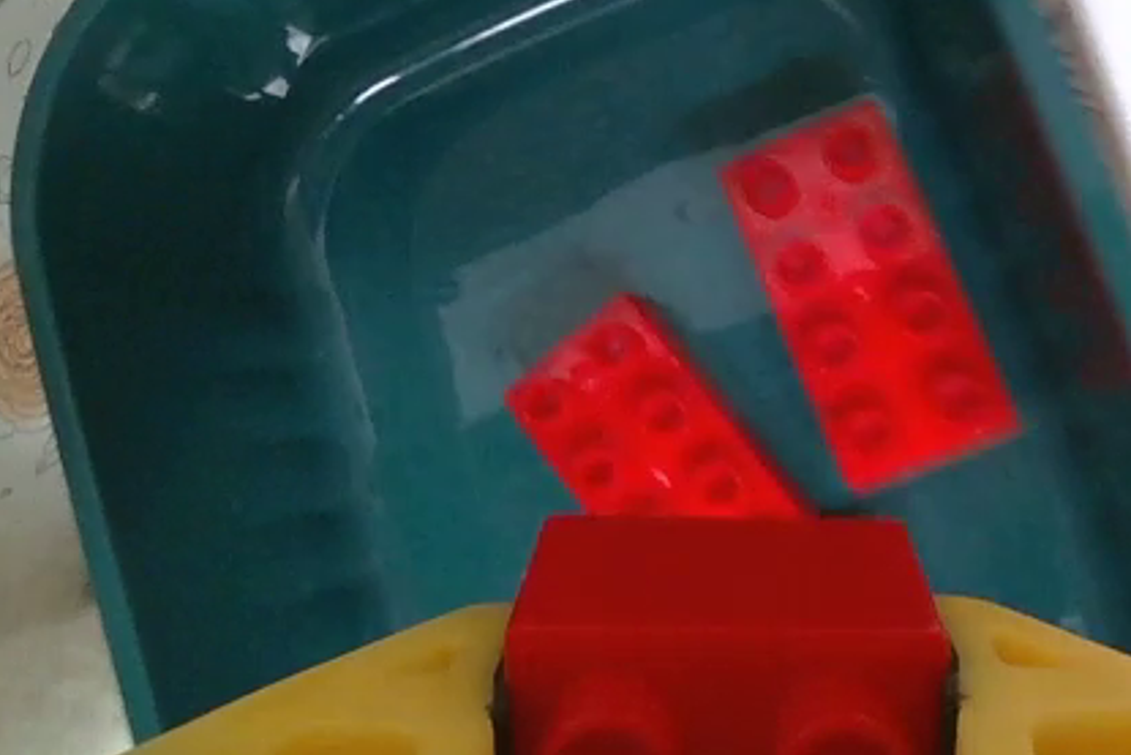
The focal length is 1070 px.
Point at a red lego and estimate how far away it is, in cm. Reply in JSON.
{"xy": [729, 718], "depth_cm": 7.3}
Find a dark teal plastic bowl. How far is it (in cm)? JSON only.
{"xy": [407, 94], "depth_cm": 22.7}
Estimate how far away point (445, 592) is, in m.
0.220
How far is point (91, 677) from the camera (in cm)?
18.9
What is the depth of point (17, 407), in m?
0.250
